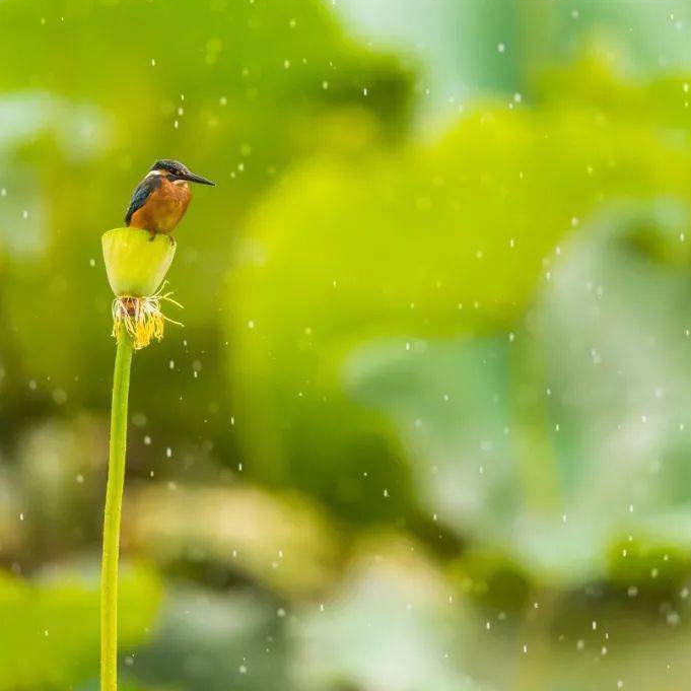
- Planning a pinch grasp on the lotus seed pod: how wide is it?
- roughly 0.09 m
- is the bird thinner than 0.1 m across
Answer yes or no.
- yes
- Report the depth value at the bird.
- roughly 2.57 m
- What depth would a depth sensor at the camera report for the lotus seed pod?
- roughly 2.48 m
